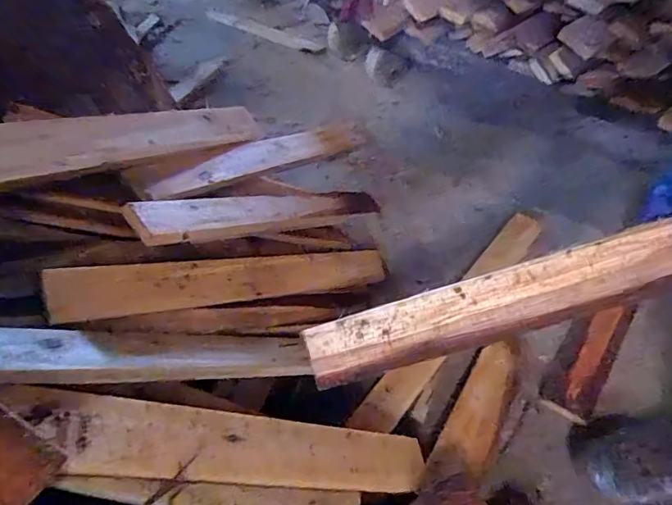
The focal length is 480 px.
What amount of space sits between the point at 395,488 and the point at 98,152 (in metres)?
0.48

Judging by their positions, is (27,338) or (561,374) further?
(561,374)

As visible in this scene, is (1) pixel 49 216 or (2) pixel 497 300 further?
(1) pixel 49 216

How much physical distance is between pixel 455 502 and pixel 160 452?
303 mm

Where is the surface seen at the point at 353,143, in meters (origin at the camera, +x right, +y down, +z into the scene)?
(0.035, -0.218, 0.946)

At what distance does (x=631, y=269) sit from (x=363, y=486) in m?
0.33

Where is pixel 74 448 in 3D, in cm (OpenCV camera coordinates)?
(-19.1, 14.2, 34.7)

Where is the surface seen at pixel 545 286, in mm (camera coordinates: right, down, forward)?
(186, 30, 422)

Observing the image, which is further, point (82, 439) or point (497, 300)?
point (497, 300)

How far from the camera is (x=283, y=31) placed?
1489mm

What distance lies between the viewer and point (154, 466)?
1.245 ft

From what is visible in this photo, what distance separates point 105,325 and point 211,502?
18.6 centimetres

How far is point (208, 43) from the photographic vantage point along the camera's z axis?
54.18 inches

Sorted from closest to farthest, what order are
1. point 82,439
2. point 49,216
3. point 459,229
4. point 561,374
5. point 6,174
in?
point 82,439 < point 6,174 < point 49,216 < point 561,374 < point 459,229

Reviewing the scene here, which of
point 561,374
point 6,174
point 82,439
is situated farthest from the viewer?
point 561,374

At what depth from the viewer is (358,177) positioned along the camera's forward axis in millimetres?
935

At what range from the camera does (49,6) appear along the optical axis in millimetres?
1075

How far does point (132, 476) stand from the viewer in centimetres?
37.1

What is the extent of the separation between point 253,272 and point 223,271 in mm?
43

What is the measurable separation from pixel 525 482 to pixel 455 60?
0.85m

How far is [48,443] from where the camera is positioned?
1.105 ft

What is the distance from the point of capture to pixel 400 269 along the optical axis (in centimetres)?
77.8

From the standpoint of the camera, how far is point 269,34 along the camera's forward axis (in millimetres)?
1464
